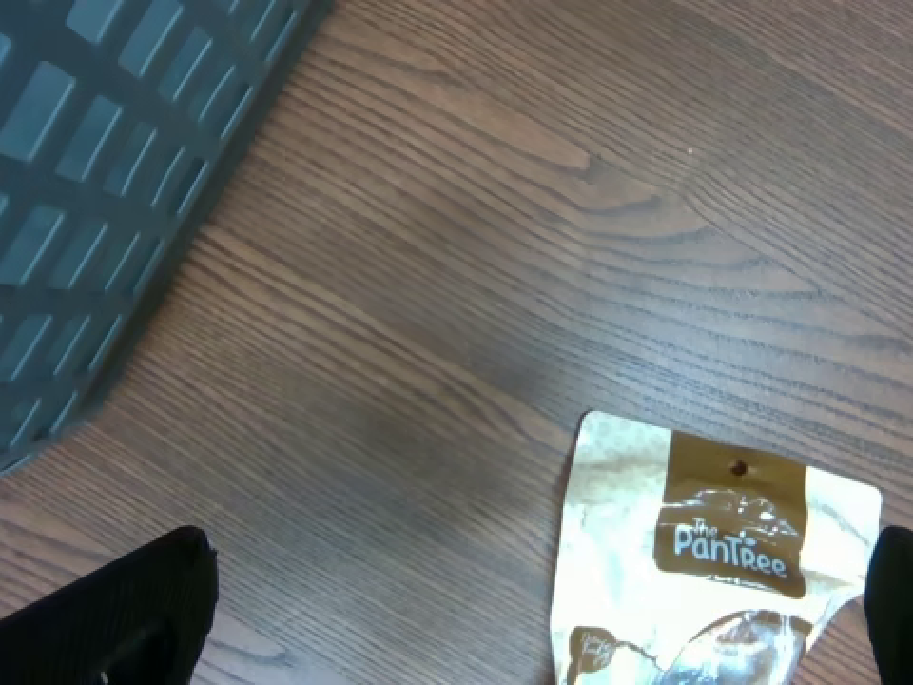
The depth at the grey basket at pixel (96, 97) is 17.2 cm.
The side of the gripper that the grey basket is on is the left.
The TCP, moving up or down in the tool frame to center on the grey basket, needs to go 5.9 cm up.
